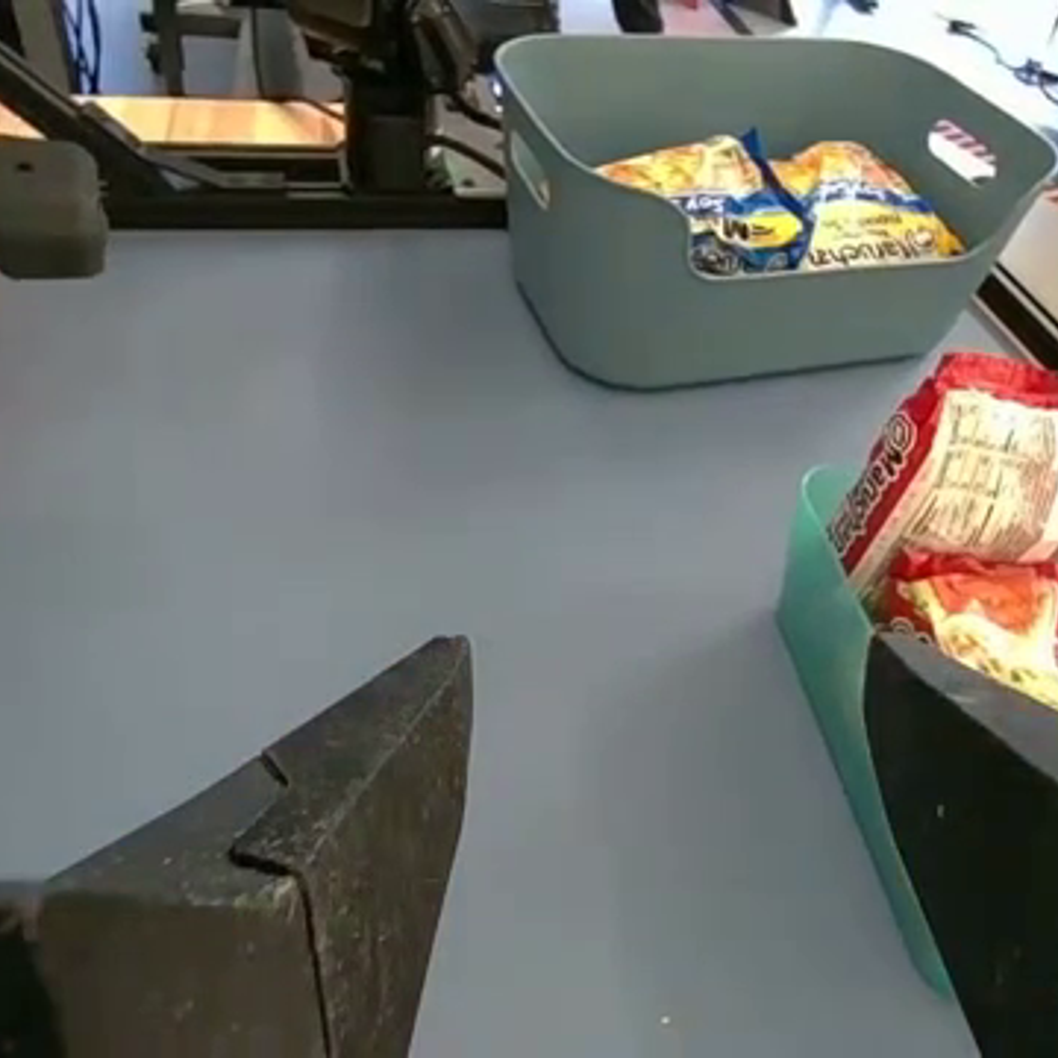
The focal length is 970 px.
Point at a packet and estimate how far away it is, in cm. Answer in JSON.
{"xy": [1015, 454], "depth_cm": 32.7}
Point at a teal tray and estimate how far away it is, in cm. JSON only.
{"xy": [821, 615], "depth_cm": 35.4}
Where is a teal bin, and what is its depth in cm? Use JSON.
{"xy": [612, 98], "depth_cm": 59.1}
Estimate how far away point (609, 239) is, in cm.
44.5
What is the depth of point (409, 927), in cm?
8.1
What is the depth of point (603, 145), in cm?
60.5
